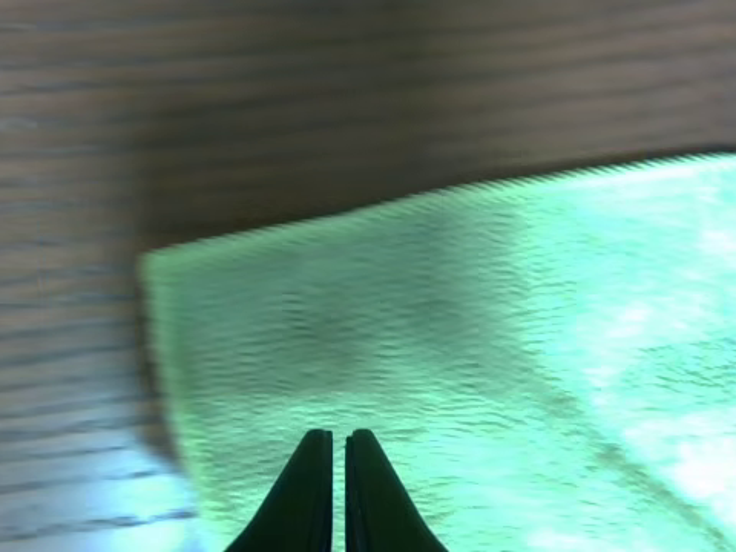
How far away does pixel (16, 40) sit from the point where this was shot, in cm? 9.6cm
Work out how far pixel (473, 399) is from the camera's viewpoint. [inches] 4.9in
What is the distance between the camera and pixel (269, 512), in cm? 6.2cm
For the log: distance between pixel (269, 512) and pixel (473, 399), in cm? 7.2cm
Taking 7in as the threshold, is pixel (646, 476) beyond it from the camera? no
